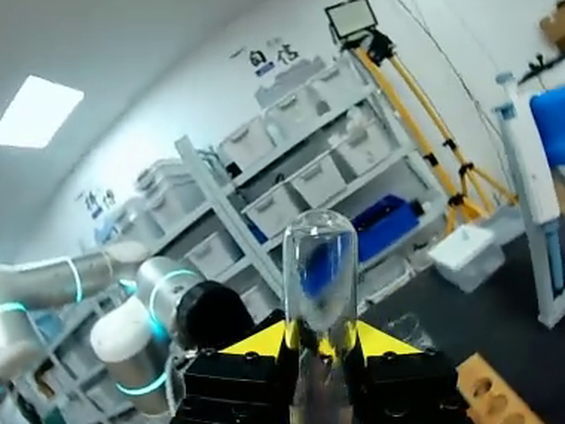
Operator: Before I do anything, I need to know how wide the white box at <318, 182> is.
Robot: ~25 cm
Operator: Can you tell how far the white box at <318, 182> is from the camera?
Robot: ~175 cm
